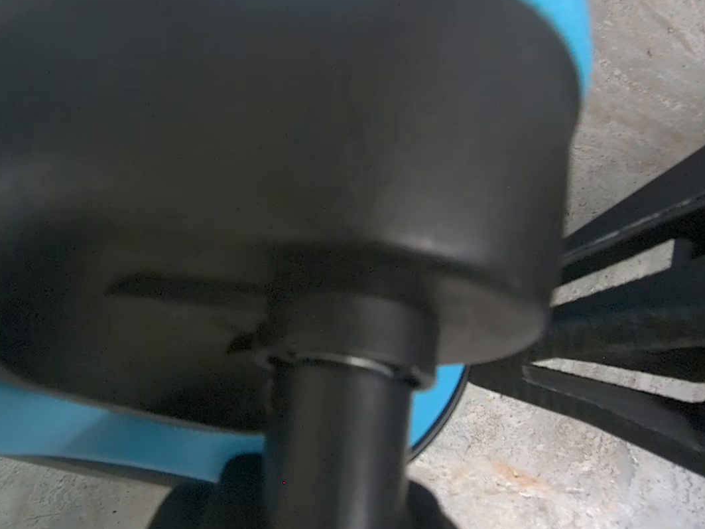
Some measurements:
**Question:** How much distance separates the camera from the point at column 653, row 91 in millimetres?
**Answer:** 315 mm.

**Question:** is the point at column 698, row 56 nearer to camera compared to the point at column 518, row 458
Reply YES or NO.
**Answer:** NO.

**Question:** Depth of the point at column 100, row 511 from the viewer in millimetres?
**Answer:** 214 mm.

